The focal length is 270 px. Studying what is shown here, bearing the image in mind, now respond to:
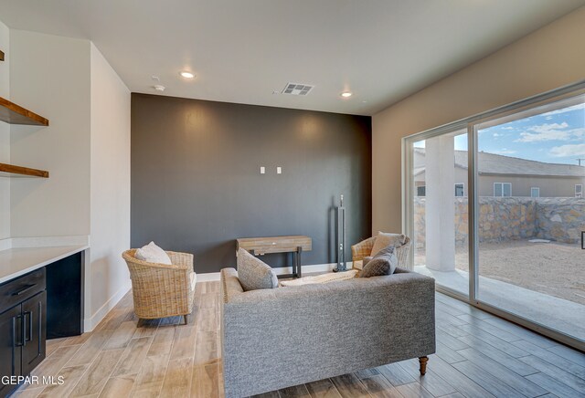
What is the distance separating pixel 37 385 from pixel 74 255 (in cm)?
107

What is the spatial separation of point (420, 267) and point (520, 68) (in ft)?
9.63

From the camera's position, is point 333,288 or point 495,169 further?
point 495,169

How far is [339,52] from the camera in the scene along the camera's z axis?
9.74 feet

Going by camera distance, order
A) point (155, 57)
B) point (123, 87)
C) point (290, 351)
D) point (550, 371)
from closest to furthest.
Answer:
1. point (290, 351)
2. point (550, 371)
3. point (155, 57)
4. point (123, 87)

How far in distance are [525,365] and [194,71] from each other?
4.39 m

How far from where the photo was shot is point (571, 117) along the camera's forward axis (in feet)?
8.15

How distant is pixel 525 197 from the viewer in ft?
9.71

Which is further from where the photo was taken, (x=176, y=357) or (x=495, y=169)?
(x=495, y=169)

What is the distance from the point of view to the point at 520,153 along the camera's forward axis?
2.94 meters

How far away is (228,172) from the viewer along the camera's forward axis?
4469mm

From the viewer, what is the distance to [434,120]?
3768mm

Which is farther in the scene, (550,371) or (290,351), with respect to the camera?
(550,371)

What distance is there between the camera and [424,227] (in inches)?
166

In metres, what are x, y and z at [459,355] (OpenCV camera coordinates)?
(1.40, 1.31, 2.26)

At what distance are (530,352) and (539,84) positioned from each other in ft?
8.00

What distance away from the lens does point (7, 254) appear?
7.45ft

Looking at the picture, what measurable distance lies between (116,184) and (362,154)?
406 cm

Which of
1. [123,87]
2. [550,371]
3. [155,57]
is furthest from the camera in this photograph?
[123,87]

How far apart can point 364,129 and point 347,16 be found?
299 cm

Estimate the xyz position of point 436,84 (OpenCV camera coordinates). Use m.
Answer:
(1.98, -1.58, 3.72)

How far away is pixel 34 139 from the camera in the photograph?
2.60 m

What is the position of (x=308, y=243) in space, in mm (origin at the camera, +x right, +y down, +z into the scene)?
(259, 719, 4387)
